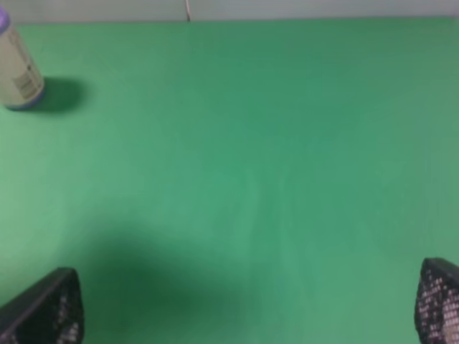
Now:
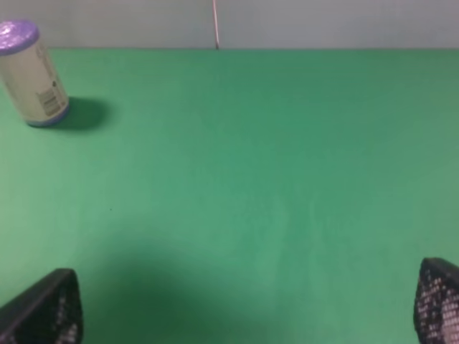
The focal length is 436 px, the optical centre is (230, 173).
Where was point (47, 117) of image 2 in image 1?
[24, 100]
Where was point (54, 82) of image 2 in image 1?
[29, 65]
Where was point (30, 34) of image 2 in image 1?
[2, 20]
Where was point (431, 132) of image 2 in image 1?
[392, 104]
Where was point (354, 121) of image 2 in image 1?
[321, 95]
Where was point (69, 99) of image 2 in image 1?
[45, 79]
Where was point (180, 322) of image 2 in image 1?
[165, 293]
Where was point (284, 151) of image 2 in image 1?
[255, 128]
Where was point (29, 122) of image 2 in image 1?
[7, 106]
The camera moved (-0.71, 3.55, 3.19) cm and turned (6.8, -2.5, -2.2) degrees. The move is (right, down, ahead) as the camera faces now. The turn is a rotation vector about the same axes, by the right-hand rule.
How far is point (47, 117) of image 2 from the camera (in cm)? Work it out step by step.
In image 1: (24, 100)
Lens distortion: small
Without the rotation = (24, 100) rotated by (-6.8, 2.5, 2.2) degrees = (51, 146)
Shift in y = 146 - 117 = 29 px
Pixels from centre = 146 - 173 = -27 px
Depth = (focal length * move down - pixels from centre * move ahead) / shift = (436 * 3.55 - (-27) * 3.19) / 29 = (1547.8 - (-86.13)) / 29 = 1633.93 / 29 = 56.3 cm
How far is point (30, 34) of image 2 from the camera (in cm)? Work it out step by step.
In image 1: (2, 20)
Lens distortion: small
Without the rotation = (2, 20) rotated by (-6.8, 2.5, 2.2) degrees = (38, 71)
Shift in y = 71 - 34 = 37 px
Pixels from centre = 71 - 173 = -102 px
Depth = (focal length * move down - pixels from centre * move ahead) / shift = (436 * 3.55 - (-102) * 3.19) / 37 = (1547.8 - (-325.38)) / 37 = 1873.18 / 37 = 50.6 cm
